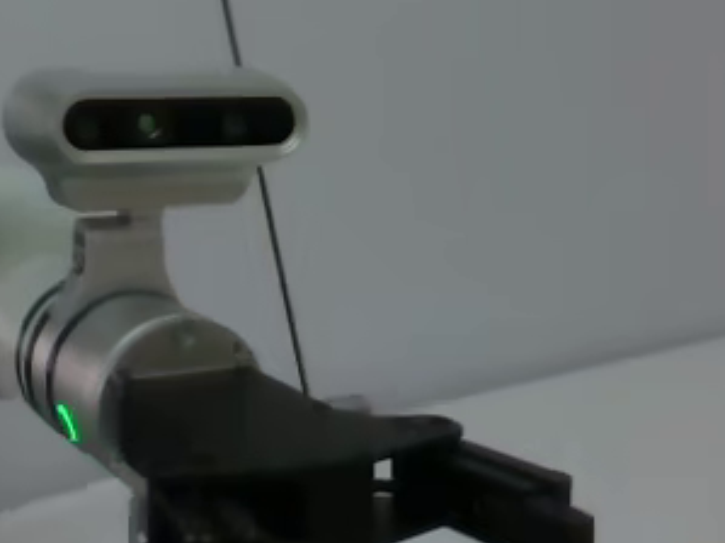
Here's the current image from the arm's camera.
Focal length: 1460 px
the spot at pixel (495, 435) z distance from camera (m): 0.842
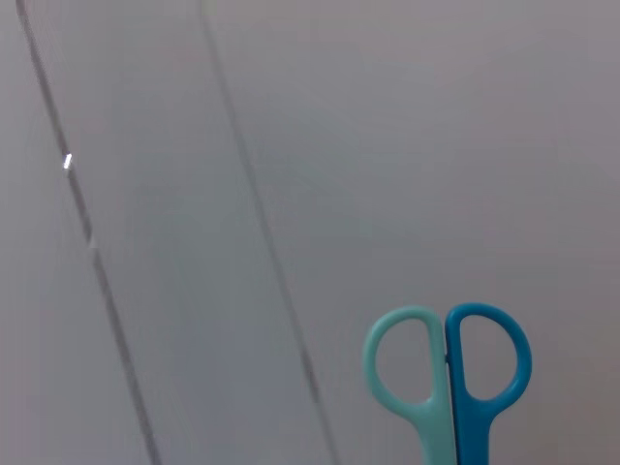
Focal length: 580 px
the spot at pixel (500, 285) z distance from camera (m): 0.485
